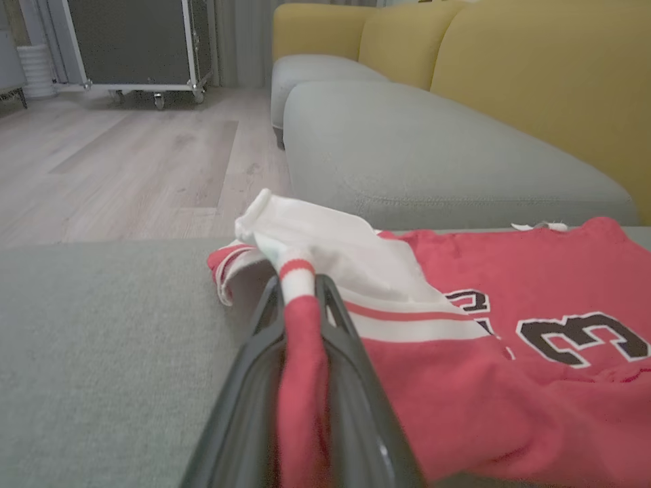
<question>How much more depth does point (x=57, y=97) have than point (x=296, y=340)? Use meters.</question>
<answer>I'd say 2.27 m.</answer>
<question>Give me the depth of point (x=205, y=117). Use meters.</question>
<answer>Approximately 2.11 m.</answer>
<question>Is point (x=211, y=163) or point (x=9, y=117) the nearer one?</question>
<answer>Point (x=211, y=163) is in front.</answer>
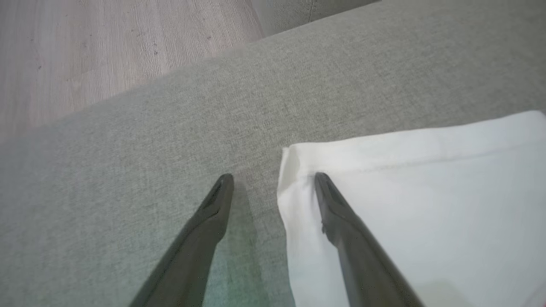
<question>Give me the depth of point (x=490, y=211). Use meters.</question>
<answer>Approximately 0.09 m.</answer>
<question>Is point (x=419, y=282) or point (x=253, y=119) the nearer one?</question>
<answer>Point (x=419, y=282) is in front.</answer>
